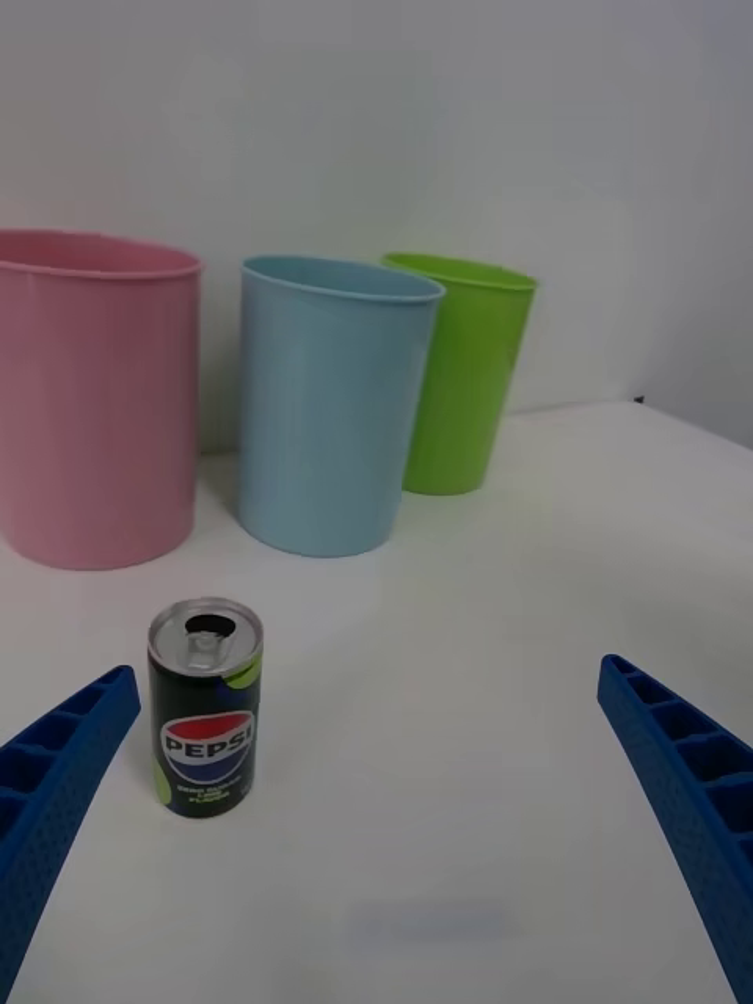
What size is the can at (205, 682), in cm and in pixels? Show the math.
True span: about 11.2 cm
Edges: (205, 598), (205, 818)
Span in the image = 818 - 598 = 220 px
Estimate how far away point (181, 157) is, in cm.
51.7
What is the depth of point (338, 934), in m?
0.27
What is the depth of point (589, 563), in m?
0.58
